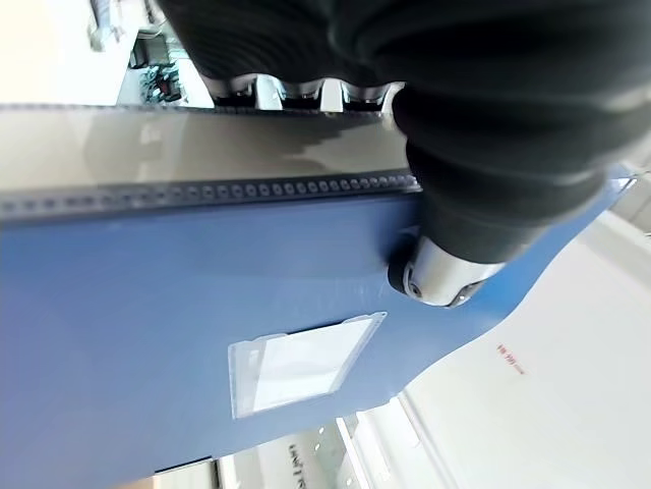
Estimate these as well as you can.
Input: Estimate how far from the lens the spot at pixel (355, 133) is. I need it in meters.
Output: 0.106 m.
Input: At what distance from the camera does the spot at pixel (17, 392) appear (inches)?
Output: 4.4 in.
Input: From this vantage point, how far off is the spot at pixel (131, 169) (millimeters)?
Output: 77 mm.
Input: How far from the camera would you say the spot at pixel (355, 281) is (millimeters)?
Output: 120 mm.
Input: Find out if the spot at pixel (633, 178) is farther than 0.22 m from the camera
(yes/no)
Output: No.
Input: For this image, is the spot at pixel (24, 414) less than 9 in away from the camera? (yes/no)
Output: Yes.
